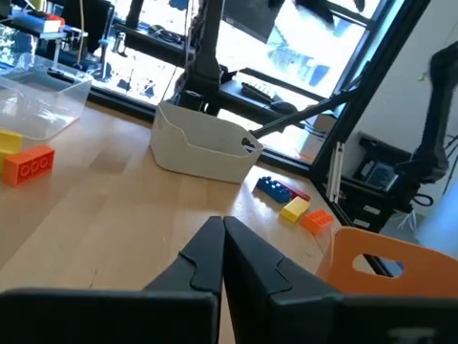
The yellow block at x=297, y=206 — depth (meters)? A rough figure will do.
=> 0.56 m.
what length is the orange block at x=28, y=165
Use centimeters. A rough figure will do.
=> 7 cm.
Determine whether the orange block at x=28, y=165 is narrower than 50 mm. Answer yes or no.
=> Yes.
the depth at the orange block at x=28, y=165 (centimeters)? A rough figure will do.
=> 38 cm.
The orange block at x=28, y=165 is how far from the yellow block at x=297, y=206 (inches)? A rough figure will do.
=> 17 in.
